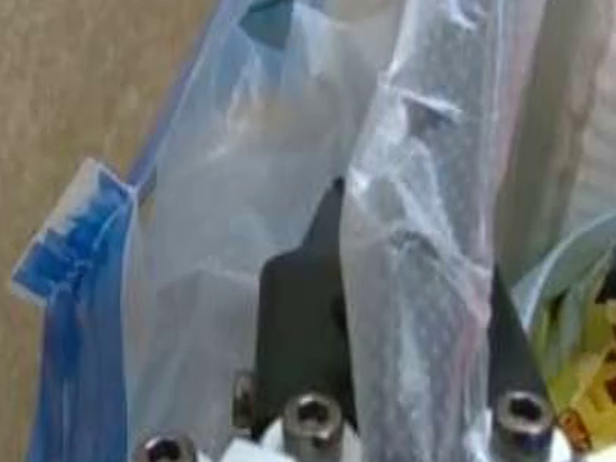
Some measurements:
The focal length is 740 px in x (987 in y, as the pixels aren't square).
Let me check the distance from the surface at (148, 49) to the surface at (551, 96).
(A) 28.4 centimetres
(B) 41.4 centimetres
(B)
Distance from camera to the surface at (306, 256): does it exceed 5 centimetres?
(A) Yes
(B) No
(A)
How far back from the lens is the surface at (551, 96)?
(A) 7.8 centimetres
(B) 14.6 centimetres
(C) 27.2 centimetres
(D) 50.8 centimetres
(B)
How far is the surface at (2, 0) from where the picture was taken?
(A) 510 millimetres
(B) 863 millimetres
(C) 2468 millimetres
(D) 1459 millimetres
(A)
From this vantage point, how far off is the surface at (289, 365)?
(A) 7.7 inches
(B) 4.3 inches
(B)
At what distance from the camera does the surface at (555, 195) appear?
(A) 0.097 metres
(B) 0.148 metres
(B)
